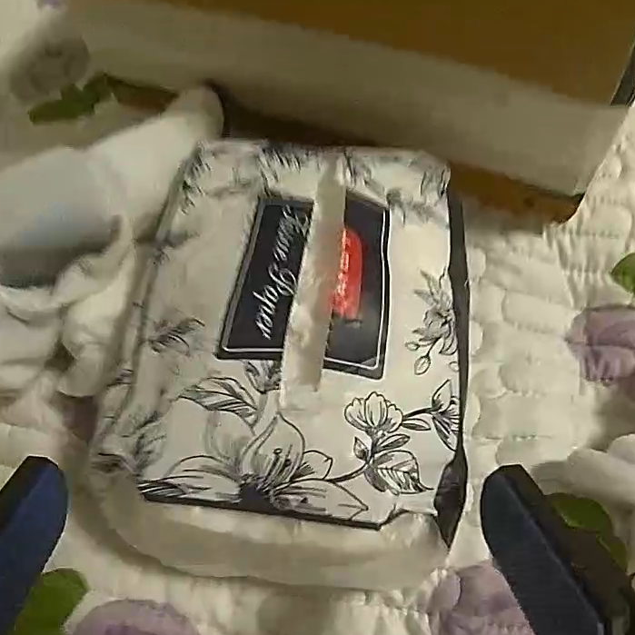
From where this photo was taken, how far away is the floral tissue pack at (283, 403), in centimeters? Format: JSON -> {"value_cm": 11.3}
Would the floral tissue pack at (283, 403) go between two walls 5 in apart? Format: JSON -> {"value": true}
